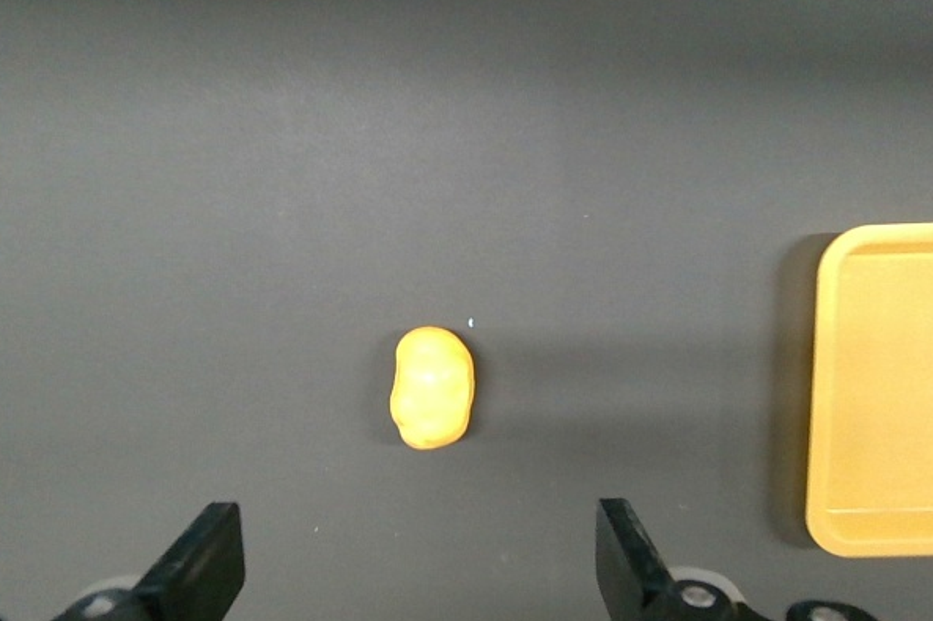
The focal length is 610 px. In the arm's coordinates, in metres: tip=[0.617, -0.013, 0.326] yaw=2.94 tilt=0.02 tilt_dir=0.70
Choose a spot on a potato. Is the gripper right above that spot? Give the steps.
Potato: pixel (433, 387)
Going straight down, the gripper lands at: (451, 352)
Gap right in the image ≈ -0.013 m
Gap up in the image ≈ -0.024 m
Image right, in the arm's axes = (cos(yaw), sin(yaw)) = (cos(2.94), sin(2.94)) = (-0.980, 0.200)
Image up, in the arm's axes = (-sin(yaw), cos(yaw)) = (-0.200, -0.980)
Move = gap right · image right + gap up · image up = -0.013 · (-0.980, 0.200) + (-0.024) · (-0.200, -0.980) = (0.018, 0.021) m
Goal = tip + move = (0.617, -0.013) + (0.018, 0.021) = (0.635, 0.008) m
Length of the move = √(0.018² + 0.021²) = 0.028 m
Lined up (within 0.02 m)? 0.028 ≥ 0.02, so no
